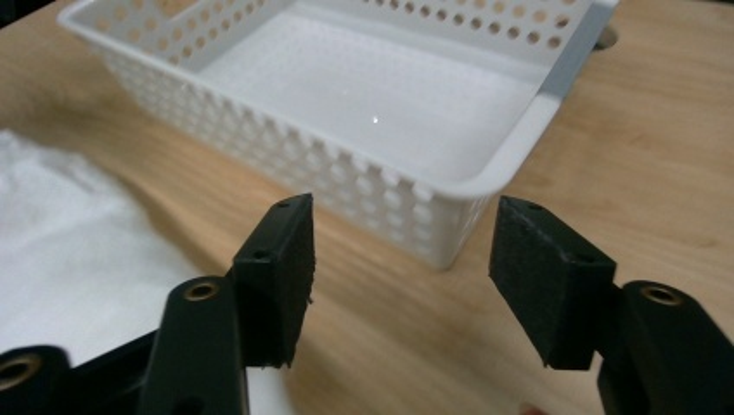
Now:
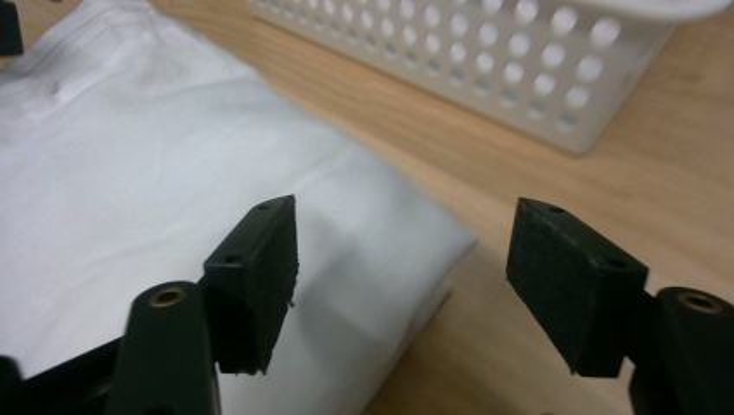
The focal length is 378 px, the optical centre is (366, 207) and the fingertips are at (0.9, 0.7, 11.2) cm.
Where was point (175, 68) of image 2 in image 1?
[28, 215]
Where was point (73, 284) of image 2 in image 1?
out of view
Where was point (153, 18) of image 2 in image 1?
[13, 153]
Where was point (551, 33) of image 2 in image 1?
[384, 183]
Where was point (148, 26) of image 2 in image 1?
[4, 167]
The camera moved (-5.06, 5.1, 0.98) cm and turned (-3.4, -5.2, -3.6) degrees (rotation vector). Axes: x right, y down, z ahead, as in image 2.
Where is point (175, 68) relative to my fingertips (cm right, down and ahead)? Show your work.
Match in image 1: (28, 215)
Lens distortion: small
With the camera's turn undone = (28, 215) rotated by (3.4, 5.2, 3.6) degrees = (85, 174)
Parallax in y = 174 − 68 = 106 px
Pixels from centre = 174 − 207 = -33 px
Depth = (focal length × move down − pixels from centre × move ahead) ÷ parallax = (378 × 5.1 − (-33) × 0.98) ÷ 106 = (1927.8 − (-32.34)) ÷ 106 = 1960.14 ÷ 106 = 18.5 cm
Right of the camera = (x − centre x) × depth ÷ focal length = (175 − 366) × 18.5 ÷ 378 = -9.3 cm
Down from the camera = (y − centre y) × depth ÷ focal length = (68 − 207) × 18.5 ÷ 378 = -6.8 cm
From the fingertips = (right, down, depth) − fingertips = (-9.3, -6.8, 18.5) − (0.9, 0.7, 11.2) = (-10.2, -7.5, 7.3) cm
Would the fingertips close on that exact spot? no
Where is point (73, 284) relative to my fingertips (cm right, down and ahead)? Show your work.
Match in image 1: out of view, so can't triangulate
Estimated depth ≈ 14.0 cm
Right of the camera ≈ -11.0 cm
Down from the camera ≈ 2.9 cm
From the fingertips = (right, down, depth) − fingertips = (-11.0, 2.9, 14.0) − (0.9, 0.7, 11.2) = (-11.9, 2.2, 2.8) cm
Would the fingertips close on that exact spot? no
